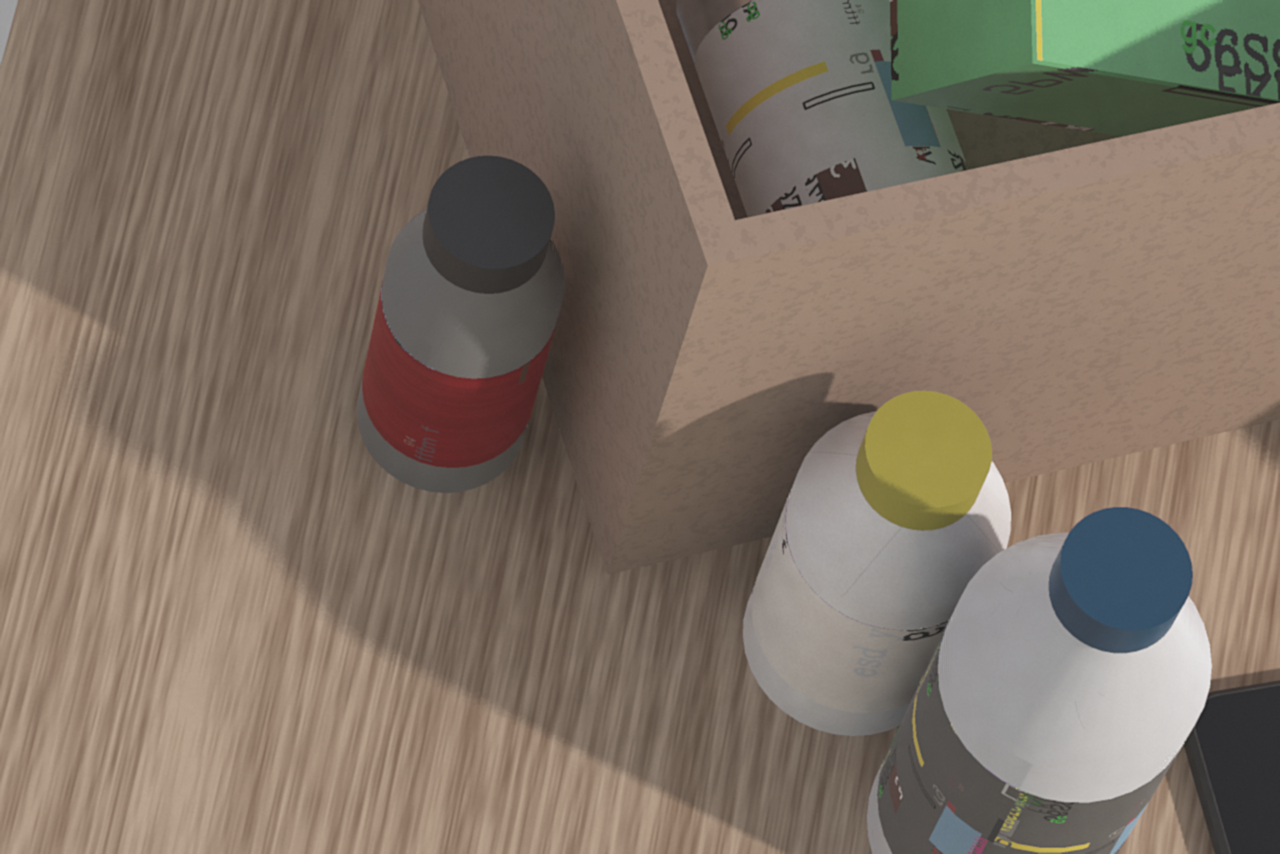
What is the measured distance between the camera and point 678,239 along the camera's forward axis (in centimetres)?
124.0

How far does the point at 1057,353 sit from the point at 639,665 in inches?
5.17

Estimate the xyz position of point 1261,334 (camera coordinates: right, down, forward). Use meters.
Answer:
(0.154, -0.023, 1.360)

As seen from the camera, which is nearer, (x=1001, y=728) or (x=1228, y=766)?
(x=1001, y=728)

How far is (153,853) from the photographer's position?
1.324 m

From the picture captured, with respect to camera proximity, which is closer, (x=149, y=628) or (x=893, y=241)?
(x=893, y=241)

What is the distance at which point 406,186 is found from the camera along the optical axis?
1.412m

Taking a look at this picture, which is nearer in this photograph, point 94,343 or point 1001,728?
point 1001,728

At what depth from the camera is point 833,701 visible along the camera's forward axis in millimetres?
1345

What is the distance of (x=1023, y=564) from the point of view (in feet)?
4.098

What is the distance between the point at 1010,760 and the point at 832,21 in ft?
0.735

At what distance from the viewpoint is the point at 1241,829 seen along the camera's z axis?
1357mm

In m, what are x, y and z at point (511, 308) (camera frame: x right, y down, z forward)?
(-0.030, -0.028, 1.299)

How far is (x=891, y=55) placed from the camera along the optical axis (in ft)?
4.335

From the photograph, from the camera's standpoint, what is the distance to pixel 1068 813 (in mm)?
1266

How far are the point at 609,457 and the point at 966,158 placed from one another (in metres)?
0.151

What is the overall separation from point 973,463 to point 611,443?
10.7 centimetres

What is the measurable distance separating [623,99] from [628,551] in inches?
5.82

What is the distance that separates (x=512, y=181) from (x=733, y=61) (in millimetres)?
116

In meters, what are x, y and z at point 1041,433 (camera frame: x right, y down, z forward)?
(0.101, 0.002, 1.375)

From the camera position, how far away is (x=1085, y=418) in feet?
4.512
